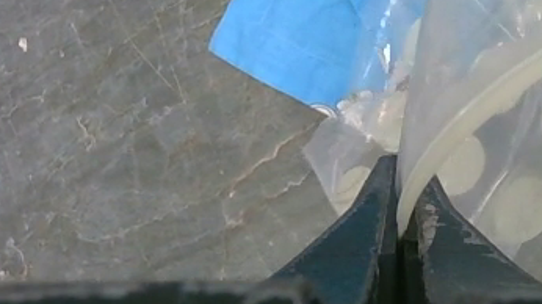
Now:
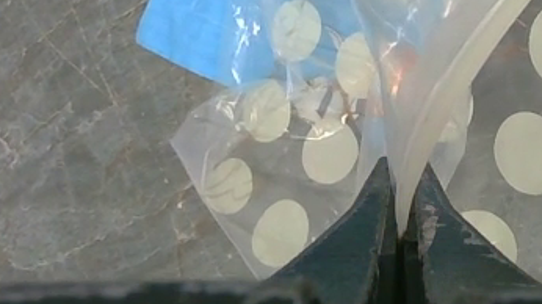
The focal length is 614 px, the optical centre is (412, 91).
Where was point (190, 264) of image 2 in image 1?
[235, 247]
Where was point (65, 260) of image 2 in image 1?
[124, 236]
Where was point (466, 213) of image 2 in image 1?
[485, 221]
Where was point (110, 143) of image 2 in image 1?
[176, 135]
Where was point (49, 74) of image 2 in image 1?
[129, 71]
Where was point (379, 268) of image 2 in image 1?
on the gripper
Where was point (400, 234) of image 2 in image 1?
on the gripper
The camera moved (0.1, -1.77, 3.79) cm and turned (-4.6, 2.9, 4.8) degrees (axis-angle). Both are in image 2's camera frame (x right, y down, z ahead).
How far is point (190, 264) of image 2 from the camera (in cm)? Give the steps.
Same point in image 1: (235, 247)
Lens distortion: small
Without the rotation = (235, 247) rotated by (4.6, -2.9, -4.8) degrees = (216, 213)
Shift in y = 213 - 264 = -51 px
Pixels from centre = 213 - 91 = 122 px
Depth = (focal length * move down - pixels from centre * move ahead) / shift = (614 * (-1.77) - 122 * 3.79) / (-51) = (-1086.78 - 462.38) / (-51) = -1549.16 / (-51) = 30.4 cm
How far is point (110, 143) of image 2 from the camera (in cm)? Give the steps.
Same point in image 1: (176, 135)
Lens distortion: small
Without the rotation = (176, 135) rotated by (4.6, -2.9, -4.8) degrees = (143, 107)
Shift in y = 107 - 143 = -36 px
Pixels from centre = 107 - 91 = 16 px
Depth = (focal length * move down - pixels from centre * move ahead) / shift = (614 * (-1.77) - 16 * 3.79) / (-36) = (-1086.78 - 60.64) / (-36) = -1147.42 / (-36) = 31.9 cm
